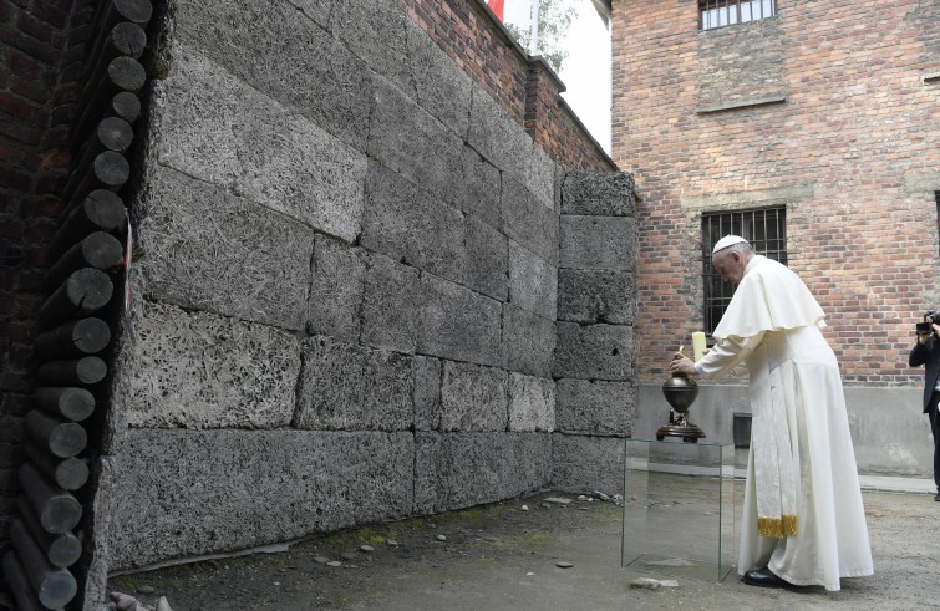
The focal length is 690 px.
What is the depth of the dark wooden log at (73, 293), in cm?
193.8
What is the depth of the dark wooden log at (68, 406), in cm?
194.6
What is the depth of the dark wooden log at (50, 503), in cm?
187.9
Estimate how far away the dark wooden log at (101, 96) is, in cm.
212.9
